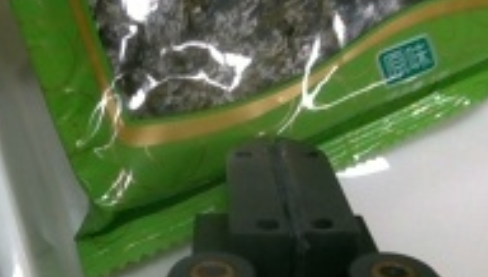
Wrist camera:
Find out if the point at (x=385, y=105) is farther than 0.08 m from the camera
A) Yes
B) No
A)

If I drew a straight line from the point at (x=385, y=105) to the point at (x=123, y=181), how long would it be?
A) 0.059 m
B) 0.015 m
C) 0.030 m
A)

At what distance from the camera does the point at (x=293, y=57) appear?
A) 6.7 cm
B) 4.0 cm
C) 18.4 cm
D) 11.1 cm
D)

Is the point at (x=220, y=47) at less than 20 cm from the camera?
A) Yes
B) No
A)

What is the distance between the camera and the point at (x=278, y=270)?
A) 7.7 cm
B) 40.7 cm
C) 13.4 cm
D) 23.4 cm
A)

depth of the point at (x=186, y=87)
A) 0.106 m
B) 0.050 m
A)

